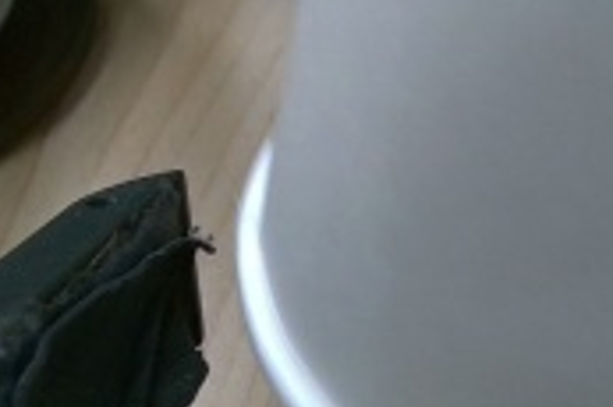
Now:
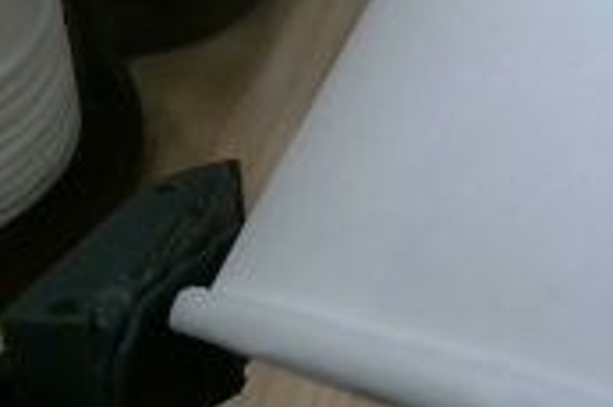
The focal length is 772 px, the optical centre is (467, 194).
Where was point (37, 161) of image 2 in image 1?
out of view
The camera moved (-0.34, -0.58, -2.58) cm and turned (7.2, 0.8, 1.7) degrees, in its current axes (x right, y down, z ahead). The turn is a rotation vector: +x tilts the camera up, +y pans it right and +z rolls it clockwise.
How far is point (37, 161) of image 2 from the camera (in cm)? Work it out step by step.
Match in image 1: out of view, so can't triangulate
Depth by eye ~ 17.8 cm
